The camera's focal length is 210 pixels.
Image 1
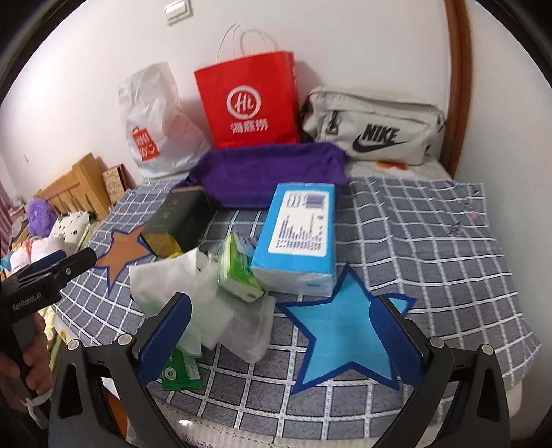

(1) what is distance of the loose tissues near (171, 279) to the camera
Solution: ~21.9 centimetres.
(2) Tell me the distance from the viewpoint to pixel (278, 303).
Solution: ~25.0 centimetres.
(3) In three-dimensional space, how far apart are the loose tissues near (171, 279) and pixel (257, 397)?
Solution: ~16.1 centimetres.
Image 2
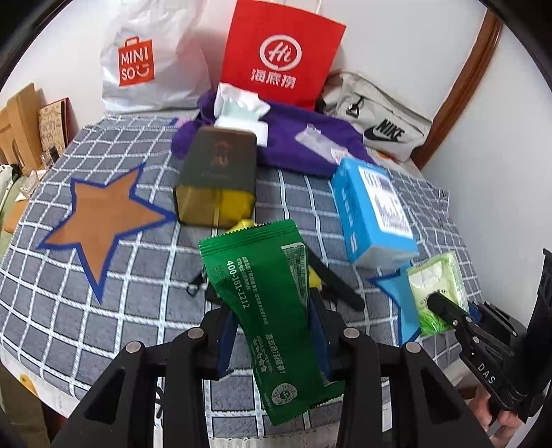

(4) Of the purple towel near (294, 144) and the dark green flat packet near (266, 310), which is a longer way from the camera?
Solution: The purple towel.
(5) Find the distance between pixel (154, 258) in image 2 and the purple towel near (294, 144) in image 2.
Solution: ~30.6 centimetres.
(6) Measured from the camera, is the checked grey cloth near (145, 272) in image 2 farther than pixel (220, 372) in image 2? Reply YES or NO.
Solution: YES.
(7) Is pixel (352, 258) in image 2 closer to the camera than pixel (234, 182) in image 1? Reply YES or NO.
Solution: YES.
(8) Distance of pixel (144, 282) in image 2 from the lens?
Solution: ~17.4 centimetres.
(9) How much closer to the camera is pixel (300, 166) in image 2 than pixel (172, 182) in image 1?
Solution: 20.9 centimetres.
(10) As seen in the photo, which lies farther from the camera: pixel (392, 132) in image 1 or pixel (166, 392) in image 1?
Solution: Pixel (392, 132) in image 1.
